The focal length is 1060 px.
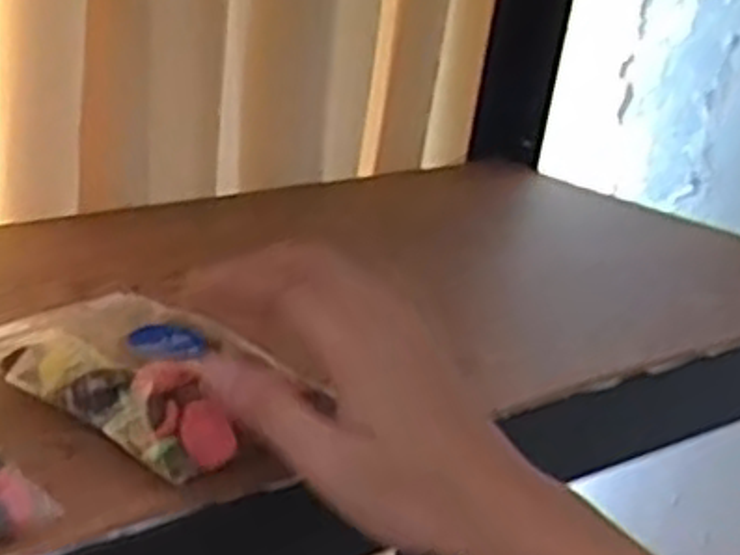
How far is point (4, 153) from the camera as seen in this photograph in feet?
2.016

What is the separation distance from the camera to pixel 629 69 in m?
0.955

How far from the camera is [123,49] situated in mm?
633

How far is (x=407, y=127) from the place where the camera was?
0.842 meters

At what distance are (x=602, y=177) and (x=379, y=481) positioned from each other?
27.01 inches

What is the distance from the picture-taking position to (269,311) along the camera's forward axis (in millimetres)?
350

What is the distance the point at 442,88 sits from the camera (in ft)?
2.736

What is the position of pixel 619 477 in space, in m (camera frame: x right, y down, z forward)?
(0.213, 0.178, 0.979)

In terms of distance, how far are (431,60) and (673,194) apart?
245 millimetres

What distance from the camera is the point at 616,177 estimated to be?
96.7 centimetres

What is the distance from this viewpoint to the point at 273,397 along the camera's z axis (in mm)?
339

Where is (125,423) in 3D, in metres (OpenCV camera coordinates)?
(-0.085, 0.051, 0.360)

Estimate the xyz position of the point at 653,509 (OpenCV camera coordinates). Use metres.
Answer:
(0.240, 0.204, 0.975)

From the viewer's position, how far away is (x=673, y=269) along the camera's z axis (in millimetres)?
764
